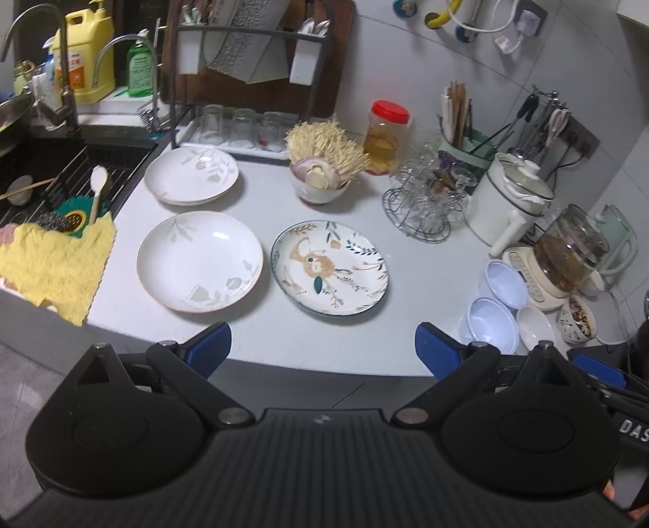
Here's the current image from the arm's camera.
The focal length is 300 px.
Need depth of the white bowl located at column 536, row 328 from the camera.
Roughly 49.7 cm
What's the depth to pixel column 71, row 298?
Roughly 33.0 cm
Give me the depth of pixel column 166, row 361.
Roughly 7.9 cm
With pixel column 138, row 376 as zero, what's the depth of the flower-patterned plate located at column 329, row 268?
Roughly 40.8 cm
Figure out whether pixel column 482, row 178 or pixel column 440, row 171 is nearer the camera.
Pixel column 440, row 171
Find the real distance, not the image one, between the white bowl located at column 536, row 328 and pixel column 556, row 314.
Roughly 14.8 cm
For this image, determine the depth of pixel column 316, row 186.
Roughly 52.8 cm
Find the depth of pixel column 556, row 314.
Roughly 56.6 cm
